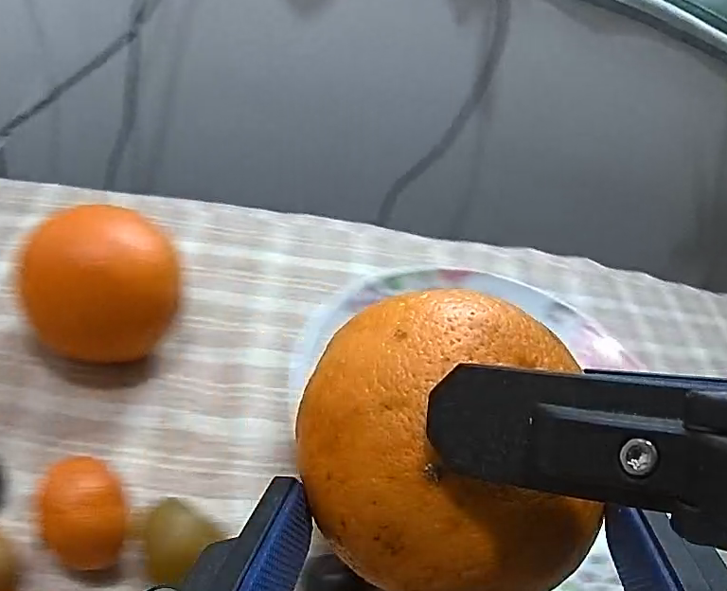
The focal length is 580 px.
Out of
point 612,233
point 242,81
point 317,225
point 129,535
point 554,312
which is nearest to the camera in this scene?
point 129,535

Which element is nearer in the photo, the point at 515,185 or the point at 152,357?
the point at 152,357

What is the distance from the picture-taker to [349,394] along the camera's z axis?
10.8 cm

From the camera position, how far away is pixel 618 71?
0.452 meters

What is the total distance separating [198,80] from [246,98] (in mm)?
44

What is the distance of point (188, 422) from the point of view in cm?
22.7

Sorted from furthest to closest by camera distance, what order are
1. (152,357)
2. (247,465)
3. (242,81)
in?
(242,81) > (152,357) > (247,465)

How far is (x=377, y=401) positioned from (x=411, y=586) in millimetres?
36

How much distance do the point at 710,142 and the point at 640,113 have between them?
9.5 centimetres

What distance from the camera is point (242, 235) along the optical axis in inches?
12.94

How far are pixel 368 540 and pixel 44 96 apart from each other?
0.486m

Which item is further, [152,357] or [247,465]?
[152,357]

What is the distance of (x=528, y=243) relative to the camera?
0.575 meters

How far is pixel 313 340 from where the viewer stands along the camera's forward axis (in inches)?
9.18

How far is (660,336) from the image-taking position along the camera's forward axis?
35.8 centimetres

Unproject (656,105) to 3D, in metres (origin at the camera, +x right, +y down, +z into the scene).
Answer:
(0.266, -0.183, 0.474)

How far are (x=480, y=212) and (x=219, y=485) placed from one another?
406 mm

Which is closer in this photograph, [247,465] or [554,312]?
[247,465]

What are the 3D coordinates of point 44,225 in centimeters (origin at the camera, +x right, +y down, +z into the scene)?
(-13.1, -2.9, 21.1)

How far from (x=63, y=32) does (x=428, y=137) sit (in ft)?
1.082

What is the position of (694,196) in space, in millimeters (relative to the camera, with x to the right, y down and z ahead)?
(347, -111, 543)

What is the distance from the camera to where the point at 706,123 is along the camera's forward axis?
0.484 m

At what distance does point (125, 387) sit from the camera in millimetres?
231
